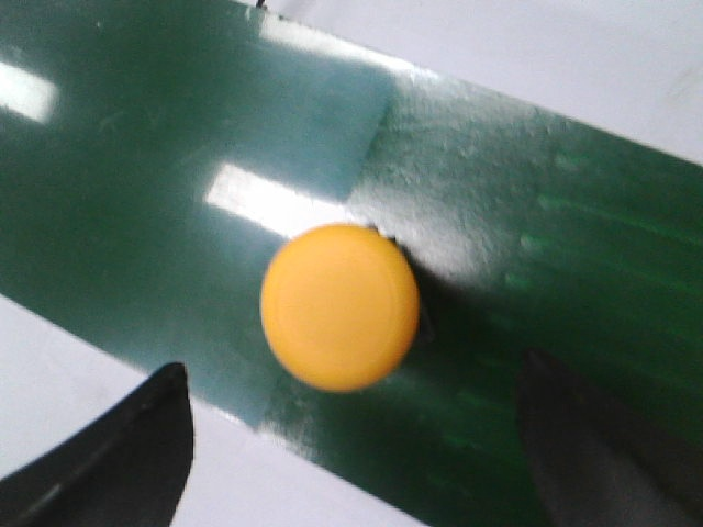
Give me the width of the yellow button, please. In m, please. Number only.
0.039
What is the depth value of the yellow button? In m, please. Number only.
0.127
